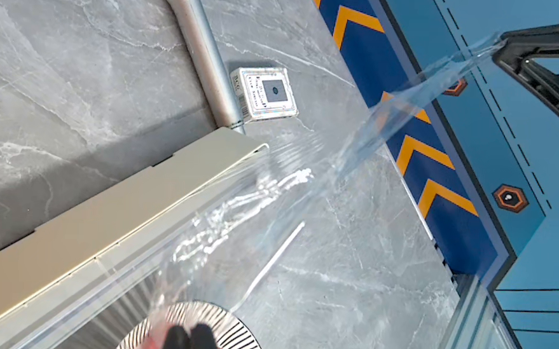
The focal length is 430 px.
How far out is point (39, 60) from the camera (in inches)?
14.36

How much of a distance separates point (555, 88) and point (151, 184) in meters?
0.288

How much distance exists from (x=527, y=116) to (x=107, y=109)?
61.8cm

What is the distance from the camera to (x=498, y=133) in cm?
75.0

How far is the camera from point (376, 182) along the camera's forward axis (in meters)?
0.725

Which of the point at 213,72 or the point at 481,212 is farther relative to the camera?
the point at 481,212

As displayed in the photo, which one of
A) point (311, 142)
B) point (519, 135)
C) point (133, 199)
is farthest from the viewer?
point (519, 135)

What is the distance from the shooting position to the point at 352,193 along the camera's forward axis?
0.674 m

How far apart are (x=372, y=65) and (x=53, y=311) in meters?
0.672

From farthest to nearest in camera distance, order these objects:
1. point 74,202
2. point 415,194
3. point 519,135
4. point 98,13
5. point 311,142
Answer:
point 415,194 > point 519,135 > point 311,142 > point 98,13 > point 74,202

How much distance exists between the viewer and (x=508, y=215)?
0.799 meters

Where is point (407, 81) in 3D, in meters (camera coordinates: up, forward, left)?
(0.156, 0.784, -0.212)

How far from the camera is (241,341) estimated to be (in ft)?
1.409

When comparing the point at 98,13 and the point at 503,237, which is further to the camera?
the point at 503,237

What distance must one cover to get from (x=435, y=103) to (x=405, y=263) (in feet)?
0.829

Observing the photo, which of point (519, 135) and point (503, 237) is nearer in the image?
point (519, 135)

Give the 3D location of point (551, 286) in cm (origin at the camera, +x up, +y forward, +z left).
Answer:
(-15.6, 82.0, -41.8)

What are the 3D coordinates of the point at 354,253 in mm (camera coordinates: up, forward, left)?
(-96, 644, -94)

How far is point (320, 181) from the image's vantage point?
0.616 m

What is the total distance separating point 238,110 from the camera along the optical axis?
1.650ft

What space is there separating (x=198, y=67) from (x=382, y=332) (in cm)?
41.4

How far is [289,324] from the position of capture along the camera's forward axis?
52.9cm

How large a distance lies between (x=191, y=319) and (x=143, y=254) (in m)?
0.100
